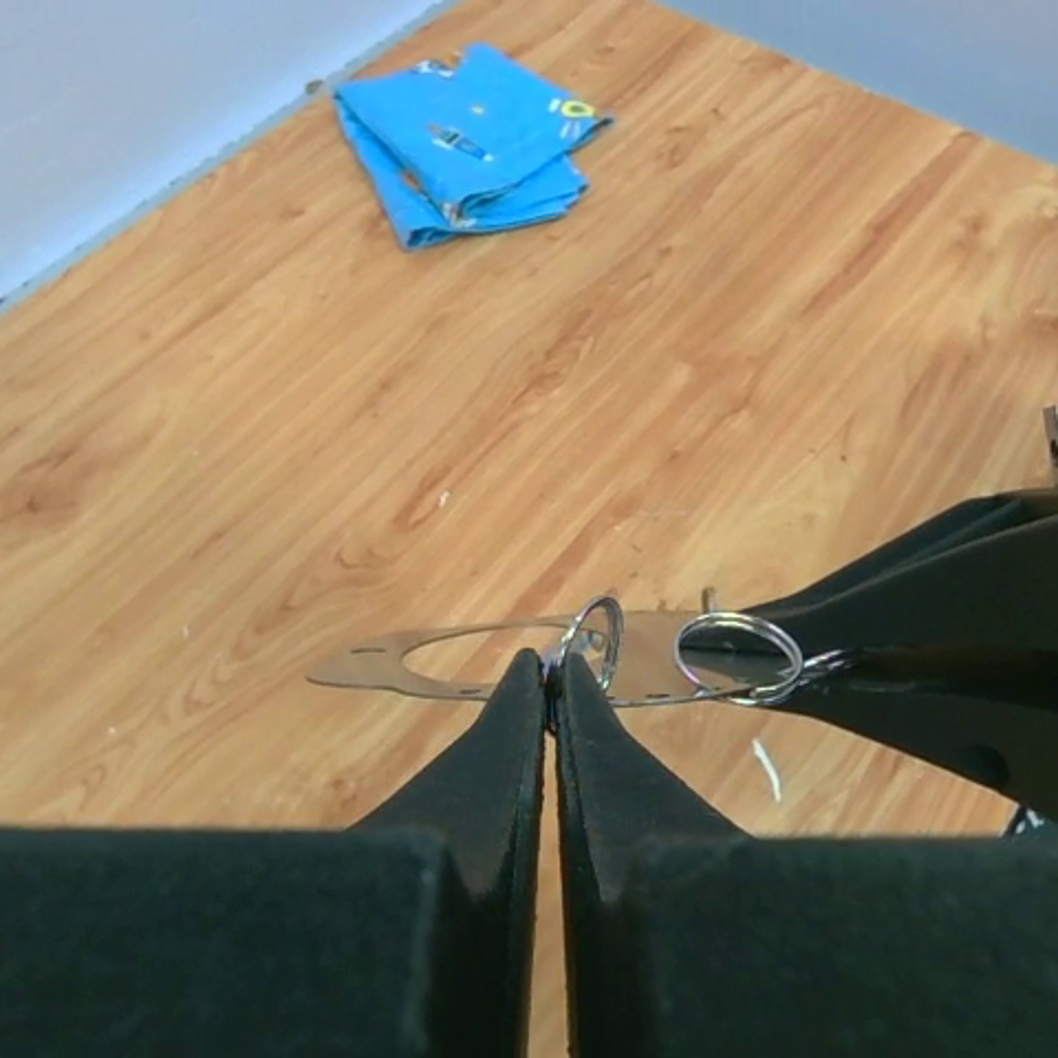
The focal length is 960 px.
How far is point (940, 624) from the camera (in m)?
0.160
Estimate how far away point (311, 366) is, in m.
0.634
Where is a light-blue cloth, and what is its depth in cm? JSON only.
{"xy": [470, 131], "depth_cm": 73.2}
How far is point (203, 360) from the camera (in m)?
0.639
